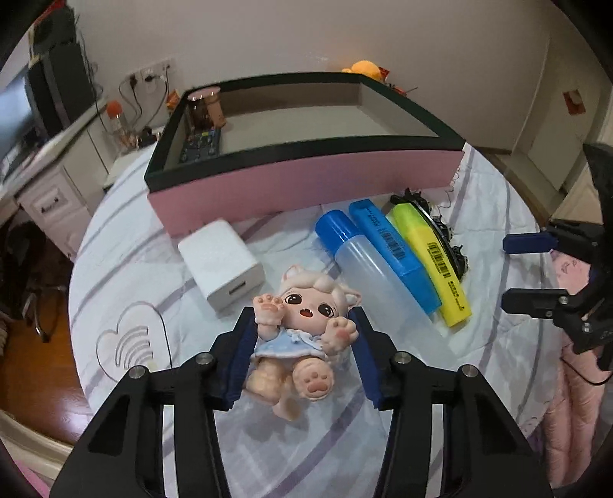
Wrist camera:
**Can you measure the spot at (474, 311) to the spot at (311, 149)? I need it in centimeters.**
about 16.4 cm

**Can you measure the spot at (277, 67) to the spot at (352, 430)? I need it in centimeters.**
about 123.6 cm

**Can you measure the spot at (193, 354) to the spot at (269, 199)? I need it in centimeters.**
about 11.9 cm

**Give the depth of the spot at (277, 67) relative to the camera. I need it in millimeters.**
about 858 mm

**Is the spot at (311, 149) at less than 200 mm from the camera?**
yes

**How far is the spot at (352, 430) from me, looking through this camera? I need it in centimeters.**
about 9.5 cm

